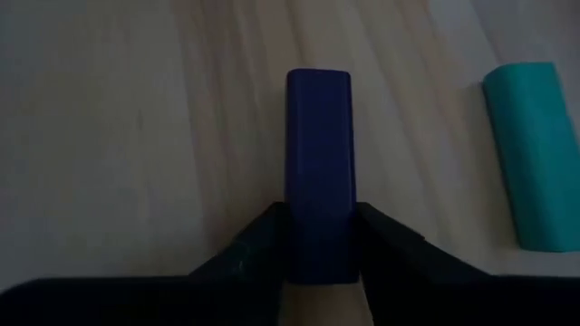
The picture puts the cyan block at (535, 153) at a depth of 0.104 m.
The purple block at (320, 181) is at a depth of 0.095 m.
Comparing how far point (298, 135) and point (513, 17) are from the camera, the farther is point (513, 17).
